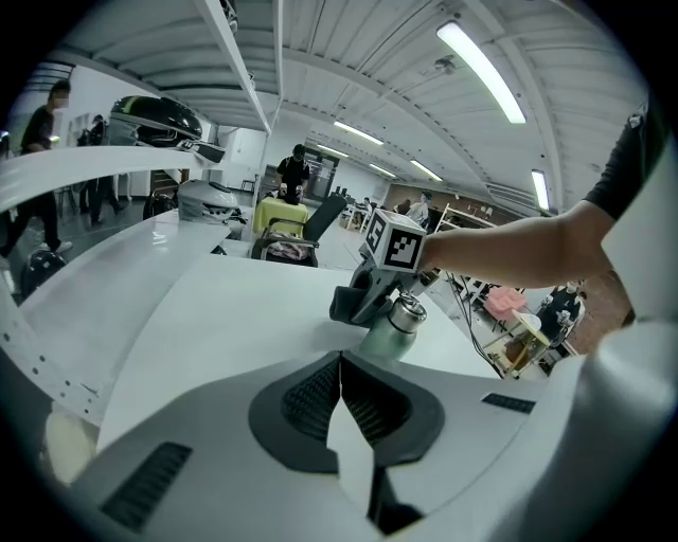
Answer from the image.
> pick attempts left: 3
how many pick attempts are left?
There are 3 pick attempts left.
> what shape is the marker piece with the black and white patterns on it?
It's a cube.
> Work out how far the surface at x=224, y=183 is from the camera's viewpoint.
It's roughly 1490mm from the lens.
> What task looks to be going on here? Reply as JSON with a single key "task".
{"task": "grasping a green bottle on a white table with a hand-held gripper"}
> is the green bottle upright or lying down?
upright
